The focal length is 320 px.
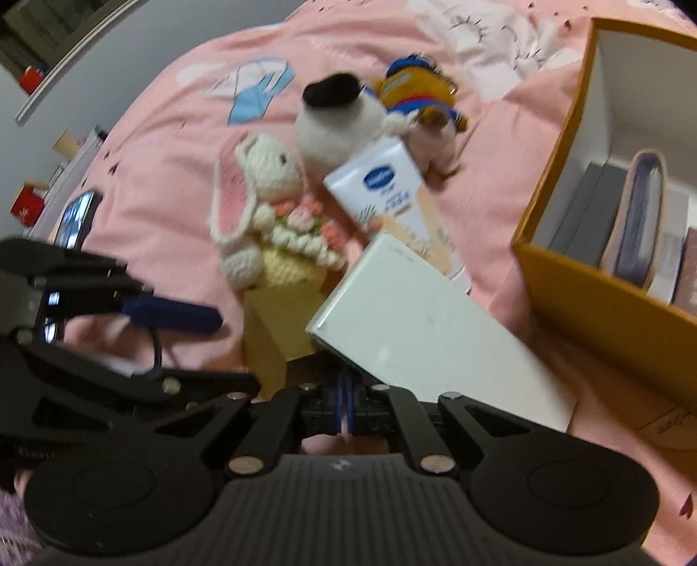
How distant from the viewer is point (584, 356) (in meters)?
0.159

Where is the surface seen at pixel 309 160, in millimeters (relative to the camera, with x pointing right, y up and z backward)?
(-23, 89, -206)

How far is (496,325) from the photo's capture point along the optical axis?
0.149 m

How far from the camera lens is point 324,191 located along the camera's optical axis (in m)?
0.212

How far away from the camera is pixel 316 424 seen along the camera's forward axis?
9.0 cm

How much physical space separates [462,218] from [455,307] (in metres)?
0.101

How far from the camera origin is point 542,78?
210 mm

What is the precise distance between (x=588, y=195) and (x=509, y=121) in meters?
0.129

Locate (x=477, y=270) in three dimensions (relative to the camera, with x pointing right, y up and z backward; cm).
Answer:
(9.3, 1.6, -21.4)

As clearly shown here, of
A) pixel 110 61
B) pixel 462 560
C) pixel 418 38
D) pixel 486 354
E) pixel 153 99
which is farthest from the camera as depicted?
pixel 110 61

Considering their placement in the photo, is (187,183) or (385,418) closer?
(385,418)

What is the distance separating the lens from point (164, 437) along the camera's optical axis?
0.194 ft

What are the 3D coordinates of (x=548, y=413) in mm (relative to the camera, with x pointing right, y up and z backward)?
(108, -64, -141)

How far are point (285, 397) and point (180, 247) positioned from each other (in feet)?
0.529

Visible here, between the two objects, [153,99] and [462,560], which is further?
[153,99]

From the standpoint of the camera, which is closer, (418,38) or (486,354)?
(486,354)

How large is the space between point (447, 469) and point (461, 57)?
1.245ft

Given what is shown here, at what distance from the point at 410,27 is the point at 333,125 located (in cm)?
21.7

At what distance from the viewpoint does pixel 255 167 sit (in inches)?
6.85

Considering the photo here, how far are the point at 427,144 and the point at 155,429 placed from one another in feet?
0.771

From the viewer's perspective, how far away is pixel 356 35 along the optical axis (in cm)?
29.4

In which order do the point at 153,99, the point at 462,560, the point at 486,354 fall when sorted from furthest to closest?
the point at 153,99 > the point at 486,354 > the point at 462,560

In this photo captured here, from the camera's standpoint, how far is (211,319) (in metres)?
0.173
